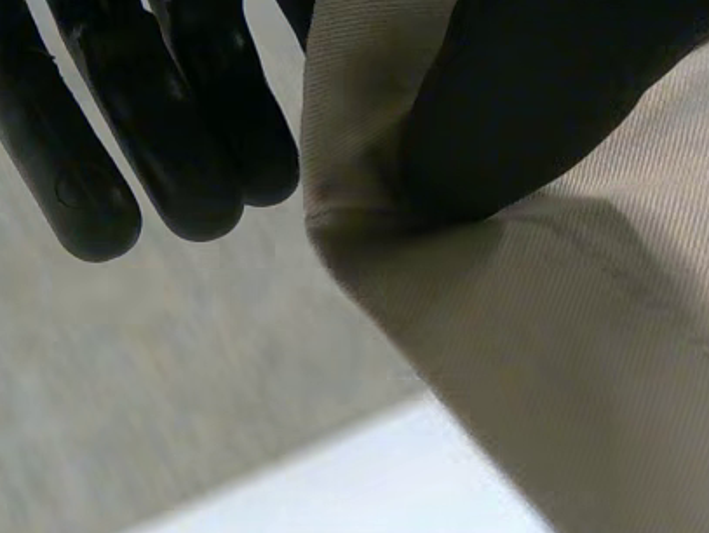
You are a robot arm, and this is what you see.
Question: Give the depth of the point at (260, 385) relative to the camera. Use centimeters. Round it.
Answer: 64

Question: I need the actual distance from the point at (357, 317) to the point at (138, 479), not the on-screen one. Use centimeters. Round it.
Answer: 26

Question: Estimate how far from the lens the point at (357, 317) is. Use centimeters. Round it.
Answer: 65

